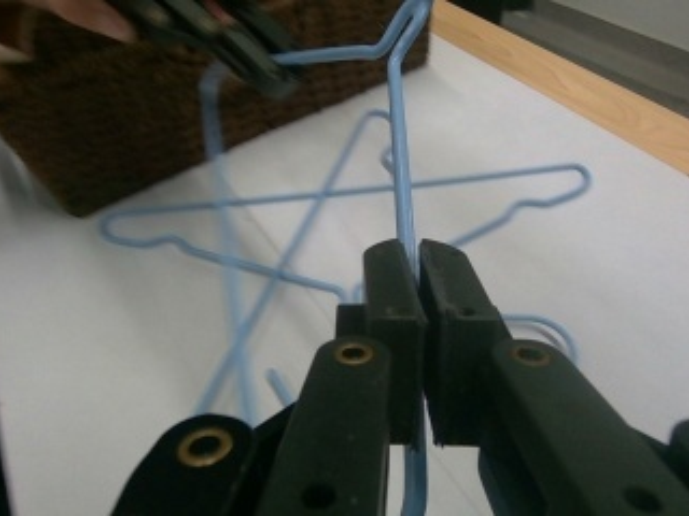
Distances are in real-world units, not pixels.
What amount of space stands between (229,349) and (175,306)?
0.055m

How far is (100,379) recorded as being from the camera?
298mm

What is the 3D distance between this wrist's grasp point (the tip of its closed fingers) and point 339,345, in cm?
4.1

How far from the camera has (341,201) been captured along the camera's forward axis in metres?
0.374

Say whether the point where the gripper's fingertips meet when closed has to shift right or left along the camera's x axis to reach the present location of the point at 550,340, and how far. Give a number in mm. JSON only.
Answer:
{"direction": "right", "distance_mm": 114}

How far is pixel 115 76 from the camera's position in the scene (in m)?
0.329

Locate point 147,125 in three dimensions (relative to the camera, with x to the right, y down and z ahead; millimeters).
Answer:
(-151, -102, 366)

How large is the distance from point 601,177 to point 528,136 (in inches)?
2.82

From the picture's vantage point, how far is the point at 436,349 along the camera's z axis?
0.260 ft

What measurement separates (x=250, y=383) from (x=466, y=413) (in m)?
0.228

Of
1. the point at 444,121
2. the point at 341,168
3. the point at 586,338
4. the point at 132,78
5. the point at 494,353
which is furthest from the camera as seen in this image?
the point at 444,121

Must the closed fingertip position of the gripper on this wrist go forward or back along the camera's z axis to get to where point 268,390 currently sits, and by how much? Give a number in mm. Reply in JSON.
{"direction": "forward", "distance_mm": 171}

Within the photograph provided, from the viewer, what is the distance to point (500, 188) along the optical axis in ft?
1.204

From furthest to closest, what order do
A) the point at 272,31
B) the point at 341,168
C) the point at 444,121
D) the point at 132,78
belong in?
1. the point at 444,121
2. the point at 341,168
3. the point at 132,78
4. the point at 272,31

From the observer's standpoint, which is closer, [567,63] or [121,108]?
[121,108]

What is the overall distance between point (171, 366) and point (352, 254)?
141mm

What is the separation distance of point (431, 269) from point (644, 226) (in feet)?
1.021

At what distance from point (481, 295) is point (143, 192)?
0.376m

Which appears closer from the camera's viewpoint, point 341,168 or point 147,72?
point 147,72

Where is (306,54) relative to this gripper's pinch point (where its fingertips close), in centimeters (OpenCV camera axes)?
(-3.4, -11.4, 13.2)

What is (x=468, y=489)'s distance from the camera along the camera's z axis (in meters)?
0.239

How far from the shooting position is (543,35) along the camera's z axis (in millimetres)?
1667

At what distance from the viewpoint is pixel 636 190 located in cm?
35.2

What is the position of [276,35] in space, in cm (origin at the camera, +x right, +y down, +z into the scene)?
(-3.6, -11.8, 24.8)

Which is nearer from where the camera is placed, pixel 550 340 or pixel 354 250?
pixel 550 340

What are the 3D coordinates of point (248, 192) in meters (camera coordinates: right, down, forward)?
(-0.078, -0.054, 0.389)

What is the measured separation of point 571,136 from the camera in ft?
1.298
